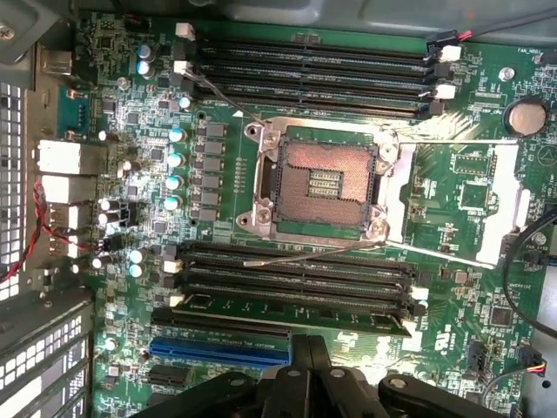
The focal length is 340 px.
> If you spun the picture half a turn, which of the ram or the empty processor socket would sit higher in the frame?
the ram
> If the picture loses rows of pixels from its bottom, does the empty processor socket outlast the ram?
yes
